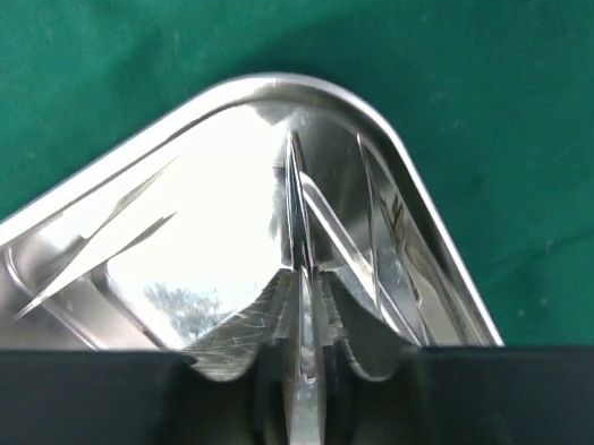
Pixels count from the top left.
Query: Does the point at [512, 421] appear closer to the camera than the point at [577, 328] in this picture?
Result: Yep
Query: Distance from the point at [44, 46] to the point at [512, 421] in centimetres? Tell me briefly.
Result: Somewhere around 14 cm.
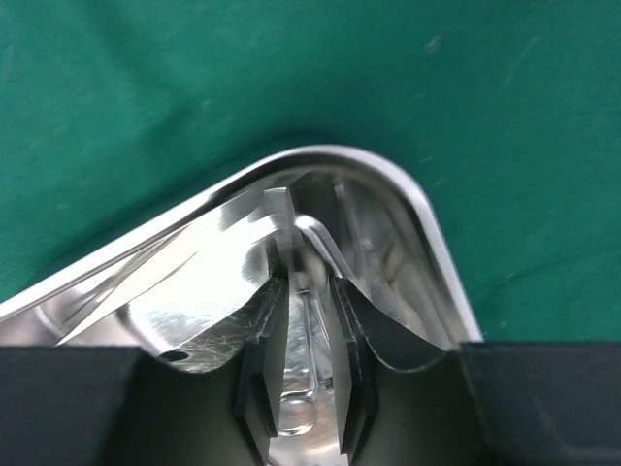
Query: Does the point at [203, 180] appear closer to the camera than the point at [212, 328] in this picture?
Result: Nope
Query: Distance from the point at [393, 348] to the point at [203, 180] in centimetres? Tell me briefly.
Result: Somewhere around 8 cm.
